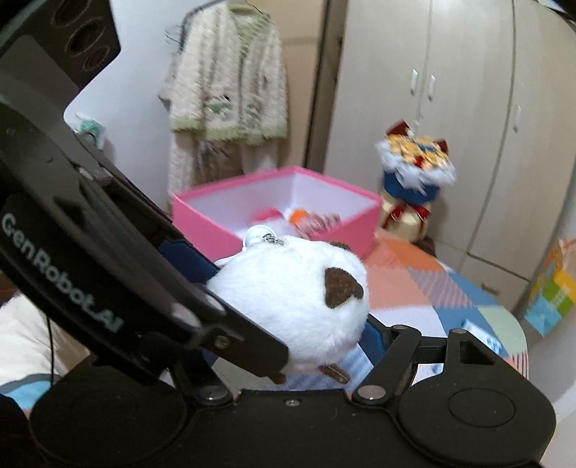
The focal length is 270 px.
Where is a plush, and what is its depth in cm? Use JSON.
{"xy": [302, 289], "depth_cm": 11.0}
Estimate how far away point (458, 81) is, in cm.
68.9
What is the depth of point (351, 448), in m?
0.040
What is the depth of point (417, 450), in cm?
3.6
